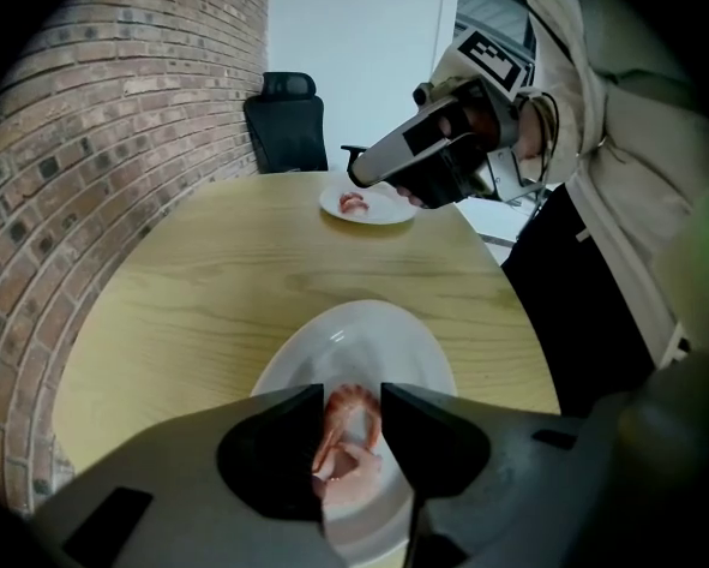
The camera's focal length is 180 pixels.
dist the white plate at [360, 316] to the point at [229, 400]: 0.118 meters
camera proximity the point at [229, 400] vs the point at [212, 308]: the point at [229, 400]
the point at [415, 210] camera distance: 0.267 meters
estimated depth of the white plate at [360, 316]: 0.138 meters
